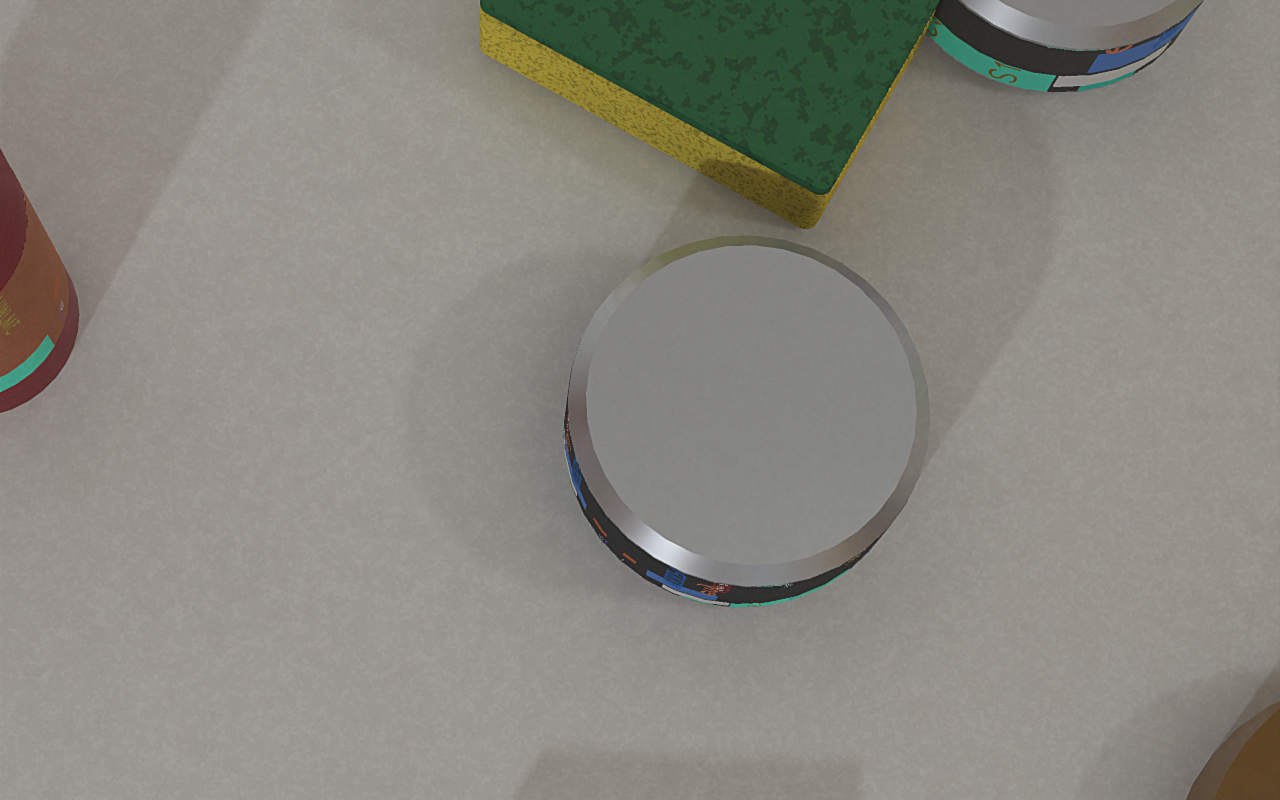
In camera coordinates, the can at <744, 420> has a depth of 50.3 centimeters.
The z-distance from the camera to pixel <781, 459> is 50.1 centimeters.
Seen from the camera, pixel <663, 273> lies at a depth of 51.1 centimeters.
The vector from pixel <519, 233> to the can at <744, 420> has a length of 8.5 centimeters.
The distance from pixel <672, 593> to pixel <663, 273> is 7.7 centimeters.
